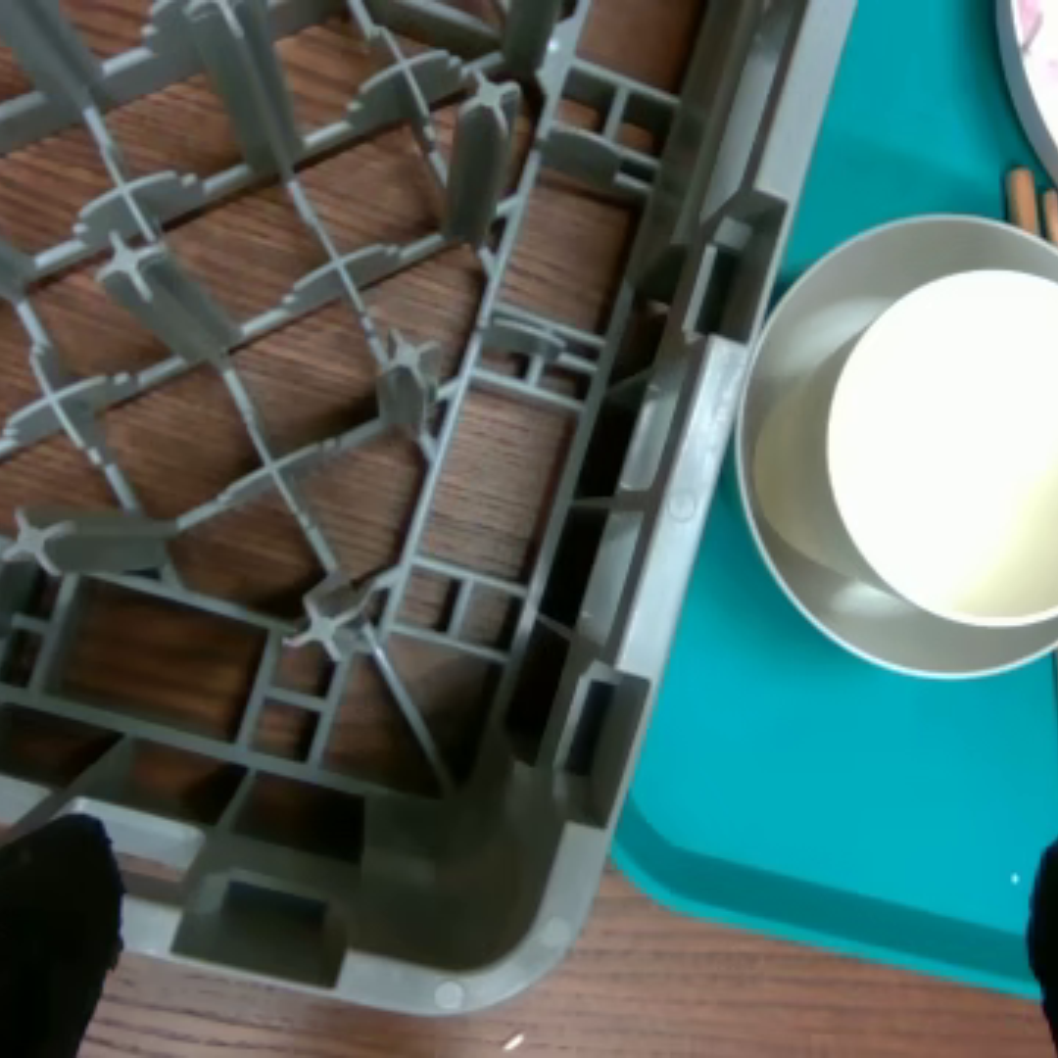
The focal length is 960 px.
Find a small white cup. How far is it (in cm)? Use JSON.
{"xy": [959, 454], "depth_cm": 20.5}
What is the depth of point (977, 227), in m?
0.24
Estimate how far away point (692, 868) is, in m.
0.28
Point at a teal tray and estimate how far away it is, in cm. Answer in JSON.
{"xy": [847, 797], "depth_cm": 29.1}
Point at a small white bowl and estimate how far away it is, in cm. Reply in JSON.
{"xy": [912, 251], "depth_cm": 24.5}
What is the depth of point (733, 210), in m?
0.19
